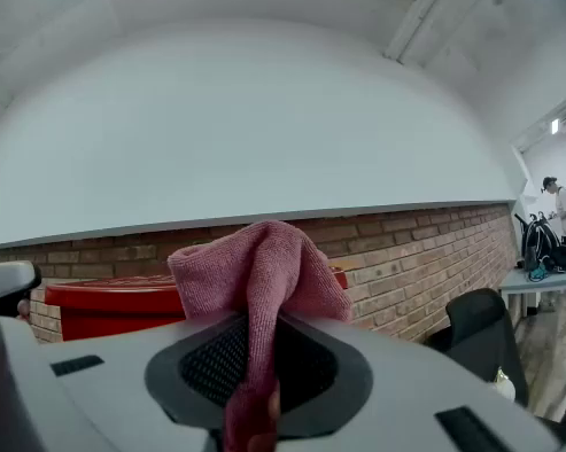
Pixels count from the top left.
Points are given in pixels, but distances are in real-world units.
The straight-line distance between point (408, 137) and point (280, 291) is 96 cm.
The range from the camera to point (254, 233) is 10 cm.
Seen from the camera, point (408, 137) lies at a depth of 69 cm.
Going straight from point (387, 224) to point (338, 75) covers 77 cm.
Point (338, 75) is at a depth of 70 cm.
